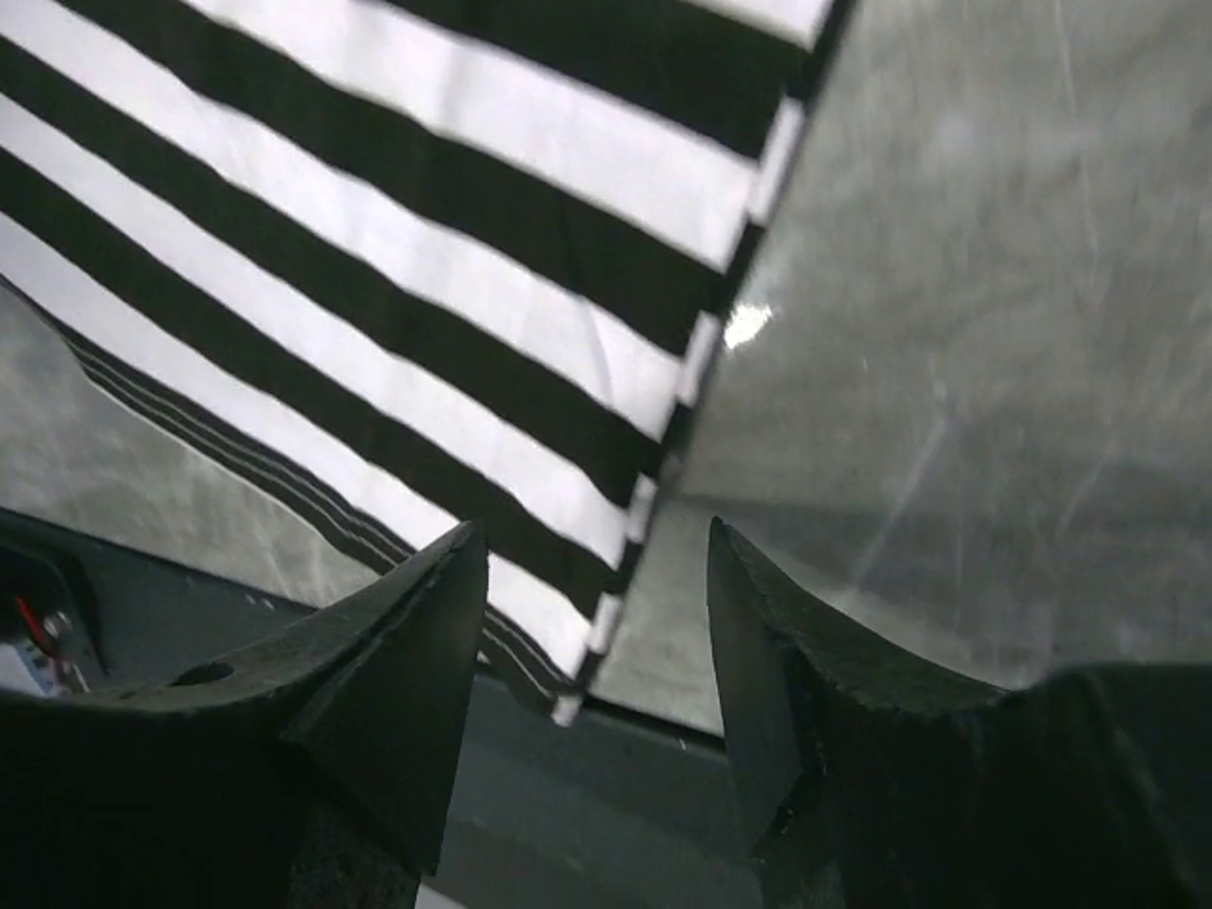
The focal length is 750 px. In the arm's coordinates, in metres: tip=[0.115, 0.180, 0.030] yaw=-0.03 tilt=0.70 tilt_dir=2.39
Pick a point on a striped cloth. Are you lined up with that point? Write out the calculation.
Striped cloth: pixel (409, 256)
Going straight down, the gripper lands at: (646, 501)
Gap right in the image ≈ -0.065 m
Gap up in the image ≈ 0.047 m
Image right, in the arm's axes = (cos(yaw), sin(yaw)) = (cos(-0.03), sin(-0.03)) = (1.000, -0.030)
Image up, in the arm's axes = (-sin(yaw), cos(yaw)) = (0.030, 1.000)
Move = gap right × image right + gap up × image up = -0.065 × (1.000, -0.030) + 0.047 × (0.030, 1.000) = (-0.064, 0.049) m
New position = tip + move = (0.115, 0.180) + (-0.064, 0.049) = (0.051, 0.229) m
Distance to move = √((-0.064)² + 0.049²) = 0.081 m
Lined up (within 0.02 m)? 0.081 ≥ 0.02, so no
